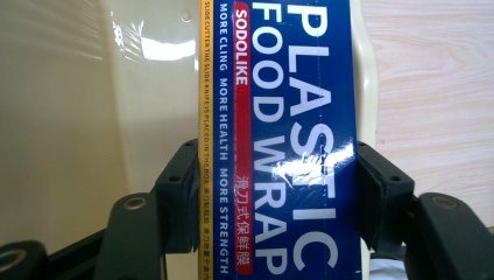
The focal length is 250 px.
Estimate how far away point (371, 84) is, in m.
0.113
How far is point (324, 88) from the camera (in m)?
0.085
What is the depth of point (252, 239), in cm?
7.9
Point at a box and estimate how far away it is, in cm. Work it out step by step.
Position in the image: (280, 134)
Opposite edges: (199, 139), (355, 139)
Size in pixels = 355 - 199 = 156 px
Actual size ≈ 5.2 cm
Distance from the camera = focal length * actual size / size in pixels = 250 * 5.2 / 156 = 8.3 cm
